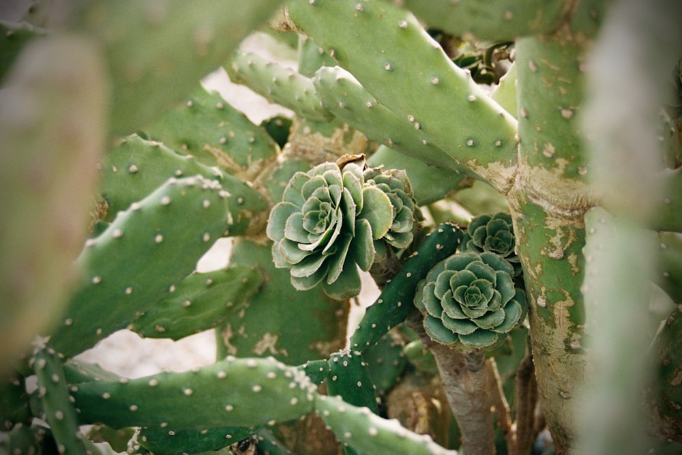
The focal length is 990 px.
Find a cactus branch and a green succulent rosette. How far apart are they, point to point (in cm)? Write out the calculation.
Cactus branch: pixel (131, 275), depth ≈ 90.6 cm
Green succulent rosette: pixel (329, 228), depth ≈ 101.2 cm
Gap across the image ≈ 18.5 cm
Depth gap = 101.2 - 90.6 = 10.6 cm
Total distance = √(gap across the image² + depth gap²) = √(18.5² + 10.6²) = 21.3 cm
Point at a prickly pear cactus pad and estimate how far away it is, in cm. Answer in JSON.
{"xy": [202, 397], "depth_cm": 89.3}
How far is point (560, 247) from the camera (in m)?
0.97
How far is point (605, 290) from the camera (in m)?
0.81
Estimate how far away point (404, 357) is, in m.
1.40
